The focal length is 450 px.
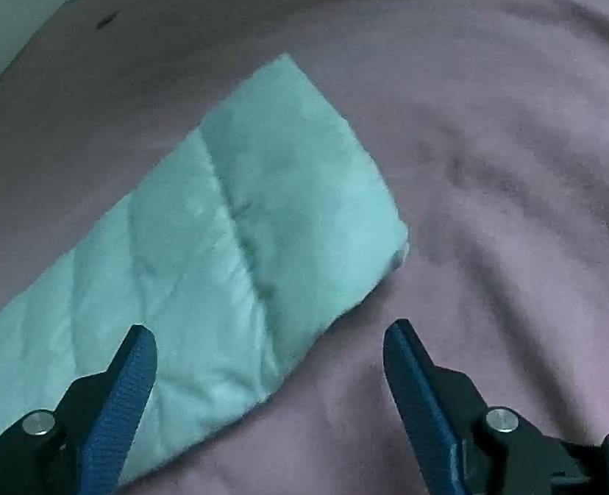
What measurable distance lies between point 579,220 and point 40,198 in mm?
376

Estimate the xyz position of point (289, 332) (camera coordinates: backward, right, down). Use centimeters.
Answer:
(-13.7, -0.4, 2.6)

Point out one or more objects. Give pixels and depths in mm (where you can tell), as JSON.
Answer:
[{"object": "garment", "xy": [221, 256]}, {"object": "pink cover", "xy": [596, 204], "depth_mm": 128}]

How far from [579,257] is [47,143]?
0.44 metres

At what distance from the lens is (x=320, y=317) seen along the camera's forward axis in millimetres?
132

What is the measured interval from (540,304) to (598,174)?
52 millimetres

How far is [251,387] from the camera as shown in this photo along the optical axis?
5.52 inches

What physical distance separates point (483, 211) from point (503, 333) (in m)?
0.04

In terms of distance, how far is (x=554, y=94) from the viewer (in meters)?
0.15

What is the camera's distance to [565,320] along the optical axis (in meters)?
0.12

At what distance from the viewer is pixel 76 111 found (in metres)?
0.39

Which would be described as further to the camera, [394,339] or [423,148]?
[423,148]

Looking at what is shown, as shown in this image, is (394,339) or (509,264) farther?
(509,264)

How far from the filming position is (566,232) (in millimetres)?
130

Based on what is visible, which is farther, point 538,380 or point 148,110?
point 148,110

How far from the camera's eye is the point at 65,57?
51.8cm

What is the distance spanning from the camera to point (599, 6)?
0.17m

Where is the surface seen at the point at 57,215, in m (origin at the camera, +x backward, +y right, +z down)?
(-0.303, -0.184, -0.022)
